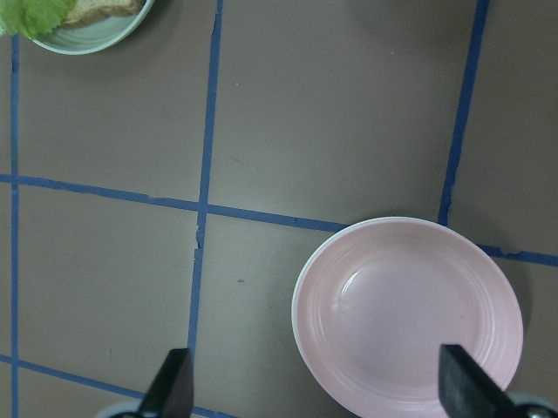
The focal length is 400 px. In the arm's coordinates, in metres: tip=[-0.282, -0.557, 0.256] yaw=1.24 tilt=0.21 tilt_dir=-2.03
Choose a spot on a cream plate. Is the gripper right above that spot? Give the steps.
Cream plate: at (394, 287)
Going straight down, the gripper lands at: (347, 248)
Error right in the picture ~ 0.045 m
Error up in the picture ~ -0.041 m
Picture right, in the arm's axes = (cos(yaw), sin(yaw)) = (cos(1.24), sin(1.24)) = (0.325, 0.946)
Picture up, in the arm's axes = (-sin(yaw), cos(yaw)) = (-0.946, 0.325)
Move = error right * picture right + error up * picture up = 0.045 * (0.325, 0.946) + (-0.041) * (-0.946, 0.325) = (0.053, 0.029) m
Goal = tip + move = (-0.282, -0.557) + (0.053, 0.029) = (-0.229, -0.528) m
Length of the move = sqrt(0.053**2 + 0.029**2) = 0.060 m
Lined up (within 0.02 m)? 0.060 >= 0.02, so no
